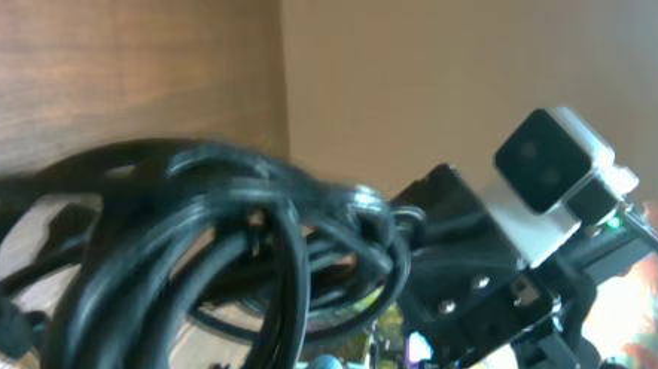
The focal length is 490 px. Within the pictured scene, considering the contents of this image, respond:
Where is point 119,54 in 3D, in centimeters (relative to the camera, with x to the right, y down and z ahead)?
(-17.5, -10.9, 42.7)

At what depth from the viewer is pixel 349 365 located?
2.219 meters

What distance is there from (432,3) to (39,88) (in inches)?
24.64

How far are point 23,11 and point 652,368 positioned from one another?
3.142m

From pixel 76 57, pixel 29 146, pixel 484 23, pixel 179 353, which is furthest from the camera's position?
pixel 484 23

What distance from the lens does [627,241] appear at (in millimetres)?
289

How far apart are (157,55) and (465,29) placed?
518 millimetres

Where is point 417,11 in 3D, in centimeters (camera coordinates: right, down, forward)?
(14.8, -28.7, 80.4)

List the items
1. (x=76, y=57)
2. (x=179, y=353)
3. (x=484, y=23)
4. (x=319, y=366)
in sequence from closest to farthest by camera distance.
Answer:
(x=76, y=57) < (x=179, y=353) < (x=484, y=23) < (x=319, y=366)

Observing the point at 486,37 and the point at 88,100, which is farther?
the point at 486,37

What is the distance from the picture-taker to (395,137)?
0.879 meters

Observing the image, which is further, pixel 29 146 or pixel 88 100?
pixel 88 100

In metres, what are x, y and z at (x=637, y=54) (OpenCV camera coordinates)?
(0.498, -0.210, 0.746)

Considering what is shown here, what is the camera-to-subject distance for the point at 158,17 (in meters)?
0.481

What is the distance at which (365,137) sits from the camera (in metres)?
0.892

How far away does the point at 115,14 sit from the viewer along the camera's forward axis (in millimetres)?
420

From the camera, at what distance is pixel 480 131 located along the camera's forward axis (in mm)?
841

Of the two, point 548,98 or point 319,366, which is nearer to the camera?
point 548,98

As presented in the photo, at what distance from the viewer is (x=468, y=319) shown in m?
0.259

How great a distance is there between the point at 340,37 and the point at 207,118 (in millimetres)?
351

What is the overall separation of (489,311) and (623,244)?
108 millimetres

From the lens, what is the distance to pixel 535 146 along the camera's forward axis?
0.798ft

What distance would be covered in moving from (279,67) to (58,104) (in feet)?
1.690
